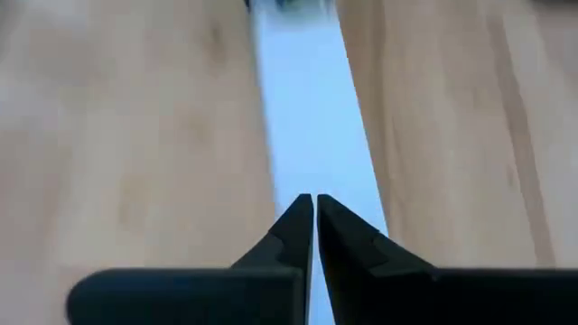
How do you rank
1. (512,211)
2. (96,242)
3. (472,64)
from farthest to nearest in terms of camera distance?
(472,64)
(512,211)
(96,242)

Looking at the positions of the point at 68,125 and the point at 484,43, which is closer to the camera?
the point at 68,125

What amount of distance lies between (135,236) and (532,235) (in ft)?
0.83

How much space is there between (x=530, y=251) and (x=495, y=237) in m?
0.02

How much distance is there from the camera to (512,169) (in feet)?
0.67

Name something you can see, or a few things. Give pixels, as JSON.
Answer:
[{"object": "white cover", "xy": [312, 117]}]

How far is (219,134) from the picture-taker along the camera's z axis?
0.643 ft

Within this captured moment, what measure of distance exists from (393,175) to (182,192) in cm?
13.7

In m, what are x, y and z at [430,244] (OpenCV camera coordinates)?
(0.090, 0.052, 0.184)

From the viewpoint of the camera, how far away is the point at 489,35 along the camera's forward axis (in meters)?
0.24

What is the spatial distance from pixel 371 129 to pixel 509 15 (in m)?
0.17

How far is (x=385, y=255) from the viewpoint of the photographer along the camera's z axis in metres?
0.06

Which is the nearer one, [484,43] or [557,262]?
[557,262]

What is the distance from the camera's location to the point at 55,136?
0.19 meters

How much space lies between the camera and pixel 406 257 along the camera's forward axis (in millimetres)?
63

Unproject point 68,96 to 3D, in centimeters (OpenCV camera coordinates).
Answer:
(-14.9, -4.4, 19.6)

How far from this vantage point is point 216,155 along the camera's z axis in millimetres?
191

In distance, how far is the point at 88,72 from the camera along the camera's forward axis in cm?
20.2
